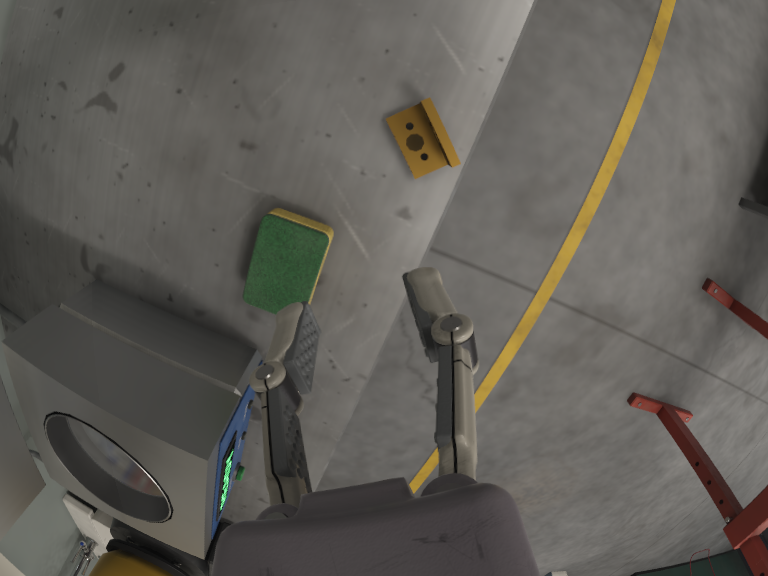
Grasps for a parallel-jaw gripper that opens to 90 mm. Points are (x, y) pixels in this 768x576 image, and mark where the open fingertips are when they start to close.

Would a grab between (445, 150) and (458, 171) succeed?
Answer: No

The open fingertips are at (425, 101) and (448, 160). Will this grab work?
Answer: No

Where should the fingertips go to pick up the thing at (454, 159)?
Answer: [[421, 139], [453, 125]]

